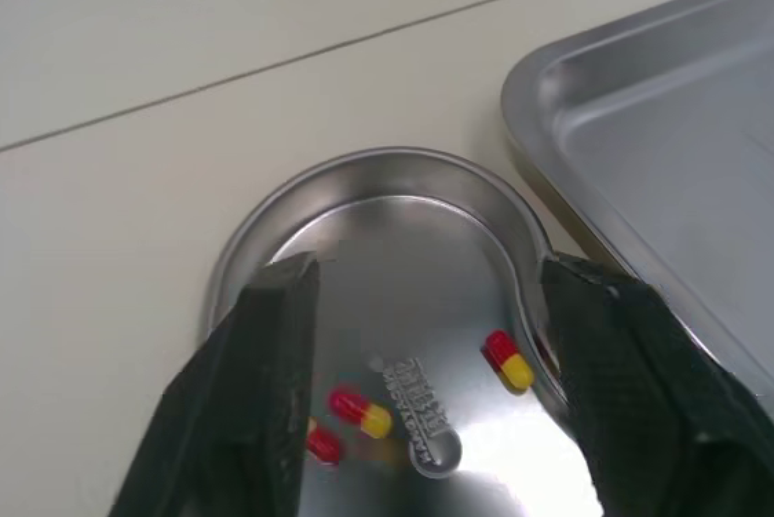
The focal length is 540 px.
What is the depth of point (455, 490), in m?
0.15
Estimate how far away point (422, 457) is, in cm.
15.6
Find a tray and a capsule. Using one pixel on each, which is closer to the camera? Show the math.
Tray: at (687, 79), depth ≈ 24.7 cm
Capsule: at (350, 407), depth ≈ 16.2 cm
Depths: 16.2 < 24.7
Answer: capsule
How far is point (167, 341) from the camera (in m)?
0.18
